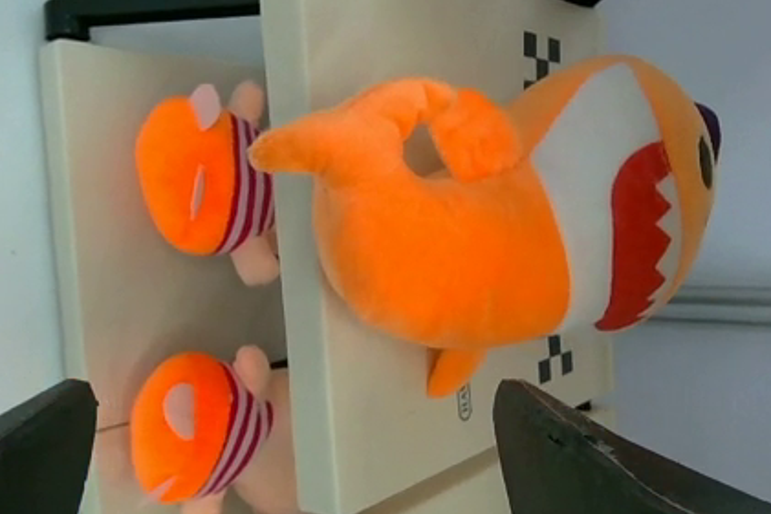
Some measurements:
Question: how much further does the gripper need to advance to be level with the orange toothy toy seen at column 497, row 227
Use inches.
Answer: Approx. 3.8 in.

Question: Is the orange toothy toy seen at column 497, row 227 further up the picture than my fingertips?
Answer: Yes.

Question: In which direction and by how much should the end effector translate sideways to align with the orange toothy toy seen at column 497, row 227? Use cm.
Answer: From here, 6.8 cm to the right.

